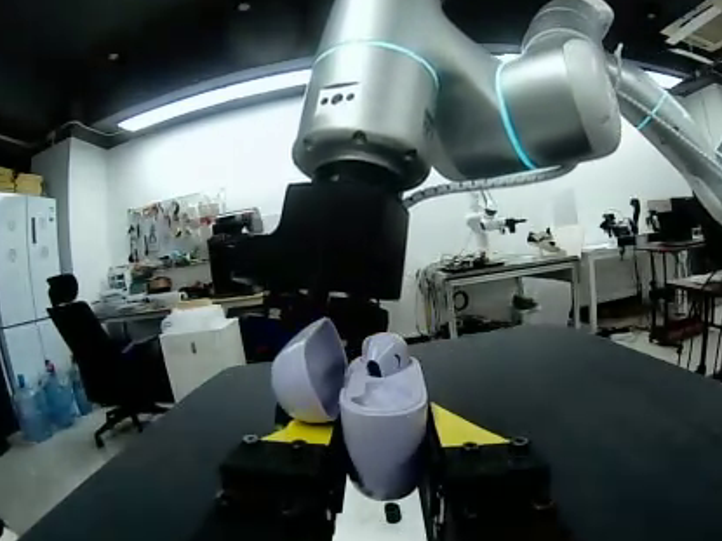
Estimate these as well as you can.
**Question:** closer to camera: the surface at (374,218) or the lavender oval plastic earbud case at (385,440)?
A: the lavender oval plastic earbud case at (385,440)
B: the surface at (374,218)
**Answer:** A

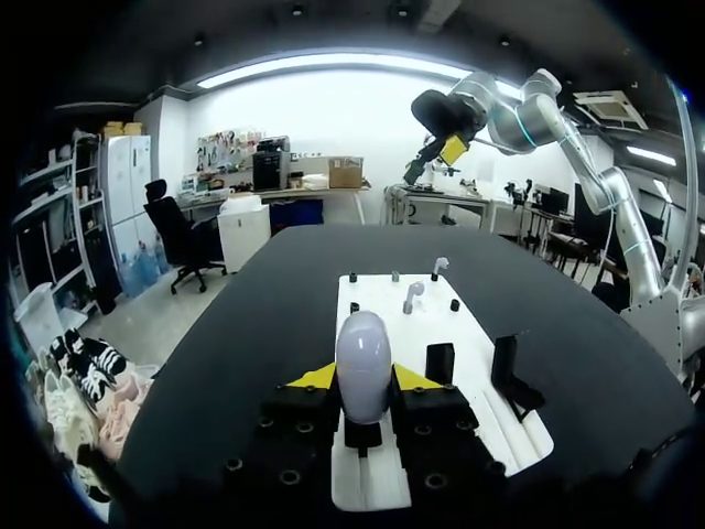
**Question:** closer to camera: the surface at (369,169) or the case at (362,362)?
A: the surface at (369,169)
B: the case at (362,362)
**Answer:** B

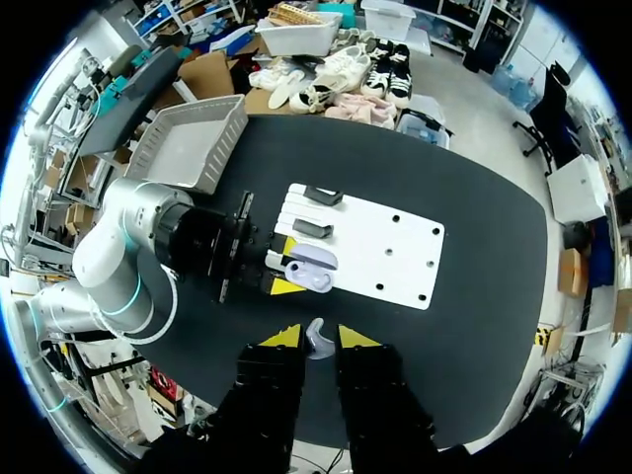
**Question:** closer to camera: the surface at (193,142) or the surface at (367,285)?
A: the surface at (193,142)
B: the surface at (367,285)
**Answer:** B

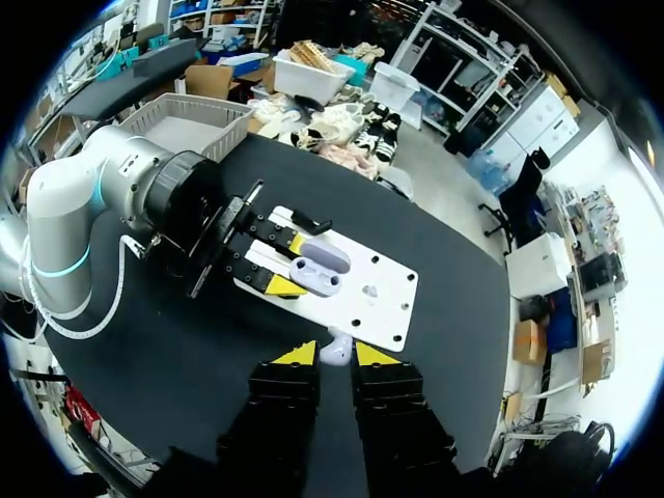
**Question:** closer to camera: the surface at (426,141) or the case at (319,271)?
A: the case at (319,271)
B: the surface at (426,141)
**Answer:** A

